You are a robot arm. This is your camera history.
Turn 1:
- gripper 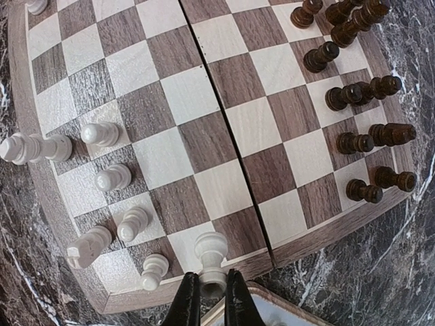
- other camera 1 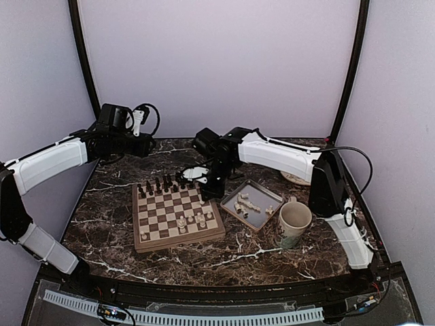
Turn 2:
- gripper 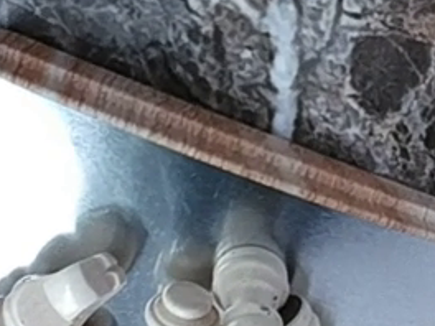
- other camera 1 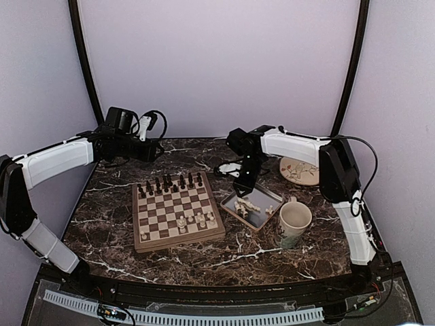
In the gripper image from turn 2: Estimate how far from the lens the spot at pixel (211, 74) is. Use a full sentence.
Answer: The depth of the spot at pixel (211, 74) is 10.7 cm.
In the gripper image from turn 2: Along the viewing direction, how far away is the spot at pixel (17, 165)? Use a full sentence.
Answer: The spot at pixel (17, 165) sits 11.5 cm from the camera.
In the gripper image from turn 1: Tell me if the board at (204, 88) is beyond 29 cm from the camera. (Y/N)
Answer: N
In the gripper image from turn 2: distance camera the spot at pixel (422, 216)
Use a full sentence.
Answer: The camera sees the spot at pixel (422, 216) at a depth of 10.6 cm.
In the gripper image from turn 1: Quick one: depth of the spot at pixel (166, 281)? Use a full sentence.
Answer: The spot at pixel (166, 281) appears at a camera distance of 14.3 cm.
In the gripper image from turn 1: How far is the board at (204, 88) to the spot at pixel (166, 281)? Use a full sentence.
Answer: The direct distance between the board at (204, 88) and the spot at pixel (166, 281) works out to 12.8 cm.
